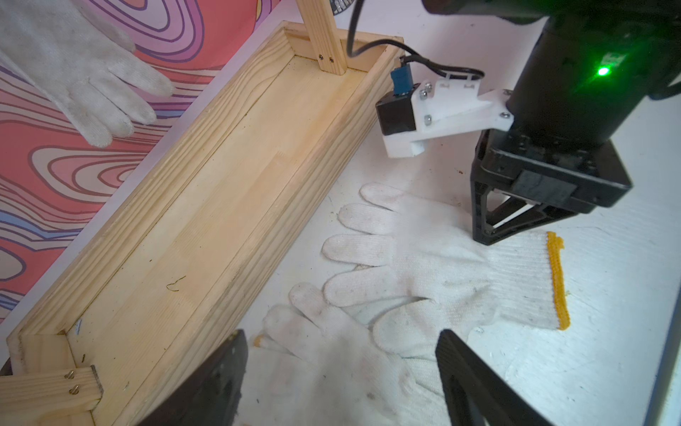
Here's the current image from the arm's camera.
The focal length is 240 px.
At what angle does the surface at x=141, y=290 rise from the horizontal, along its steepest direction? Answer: 1°
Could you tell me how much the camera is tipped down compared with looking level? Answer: 60°
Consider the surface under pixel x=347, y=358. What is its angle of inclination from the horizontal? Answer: 2°
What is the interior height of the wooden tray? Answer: 47mm
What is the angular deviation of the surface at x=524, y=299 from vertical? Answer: 89°
